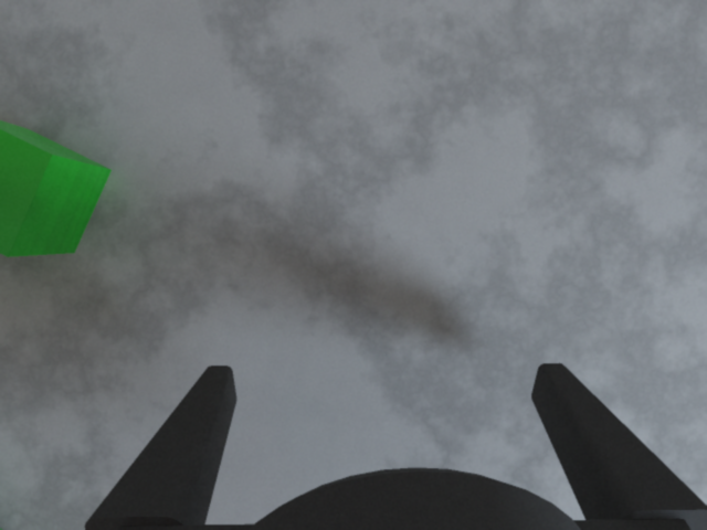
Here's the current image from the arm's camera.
From the viewpoint of this photo, the block @ (44, 193) is 13.6 cm away.
Point (666, 204) appears at a camera distance of 15.8 cm.
From the viewpoint of this photo, point (402, 328) is 16.3 cm away.
The depth of point (108, 283) is 16.5 cm.
The camera is separated from point (134, 276) by 16.5 cm.
Point (299, 83) lies at a distance from the block @ (44, 193) of about 8.2 cm.
